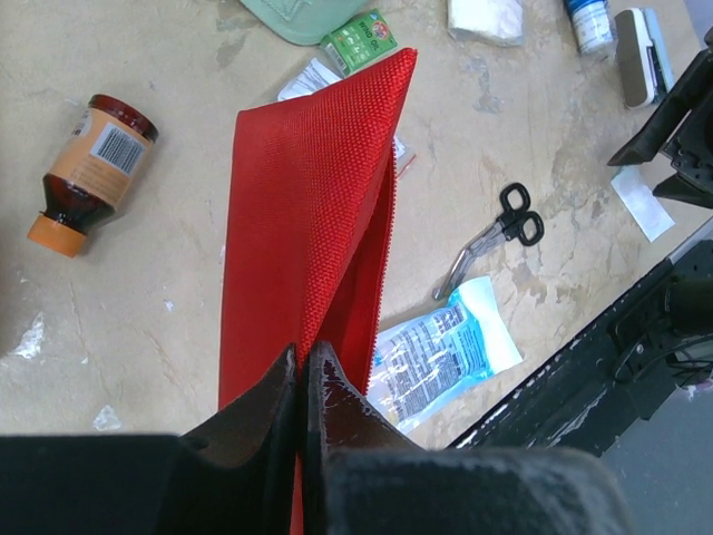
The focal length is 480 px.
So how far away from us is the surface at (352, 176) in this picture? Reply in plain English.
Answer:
The depth of the surface at (352, 176) is 13.3 cm.
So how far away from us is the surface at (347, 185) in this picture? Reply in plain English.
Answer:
The depth of the surface at (347, 185) is 13.3 cm.
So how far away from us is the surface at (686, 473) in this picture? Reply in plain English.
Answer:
The depth of the surface at (686, 473) is 53.7 cm.
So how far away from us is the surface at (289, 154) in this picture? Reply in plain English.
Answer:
The depth of the surface at (289, 154) is 15.1 cm.
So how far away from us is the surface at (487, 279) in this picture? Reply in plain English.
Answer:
The depth of the surface at (487, 279) is 41.2 cm.
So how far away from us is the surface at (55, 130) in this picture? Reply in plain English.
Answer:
The depth of the surface at (55, 130) is 30.5 cm.
